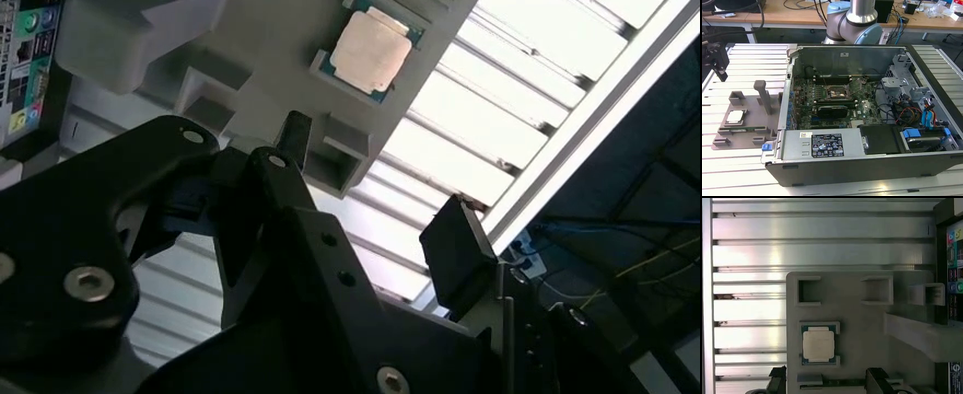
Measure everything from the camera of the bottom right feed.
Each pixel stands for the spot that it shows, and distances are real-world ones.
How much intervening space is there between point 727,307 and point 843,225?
8.18 inches

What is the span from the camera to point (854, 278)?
323 millimetres

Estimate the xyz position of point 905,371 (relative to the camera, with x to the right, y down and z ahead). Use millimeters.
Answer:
(106, 110, 337)

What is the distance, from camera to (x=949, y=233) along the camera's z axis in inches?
12.57

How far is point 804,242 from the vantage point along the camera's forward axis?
322mm

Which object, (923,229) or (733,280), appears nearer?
(733,280)

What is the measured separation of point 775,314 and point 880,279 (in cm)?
15.5

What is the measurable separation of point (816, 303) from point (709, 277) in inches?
6.47

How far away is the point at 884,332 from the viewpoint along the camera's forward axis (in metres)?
0.331

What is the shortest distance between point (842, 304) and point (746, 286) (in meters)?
0.142

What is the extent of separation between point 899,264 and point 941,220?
0.261 ft

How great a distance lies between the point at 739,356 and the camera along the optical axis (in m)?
0.316

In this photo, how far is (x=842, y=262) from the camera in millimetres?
328

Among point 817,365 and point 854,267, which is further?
point 854,267

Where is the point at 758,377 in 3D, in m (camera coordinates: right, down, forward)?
(-0.109, 0.120, 0.320)

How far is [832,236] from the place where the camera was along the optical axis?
0.325 metres

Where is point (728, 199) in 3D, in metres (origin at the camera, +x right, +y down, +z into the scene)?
(-0.152, -0.141, 0.306)

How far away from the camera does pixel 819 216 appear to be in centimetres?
32.3

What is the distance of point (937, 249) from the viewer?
325mm

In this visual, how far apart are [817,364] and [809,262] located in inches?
5.70

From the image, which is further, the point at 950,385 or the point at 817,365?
the point at 950,385
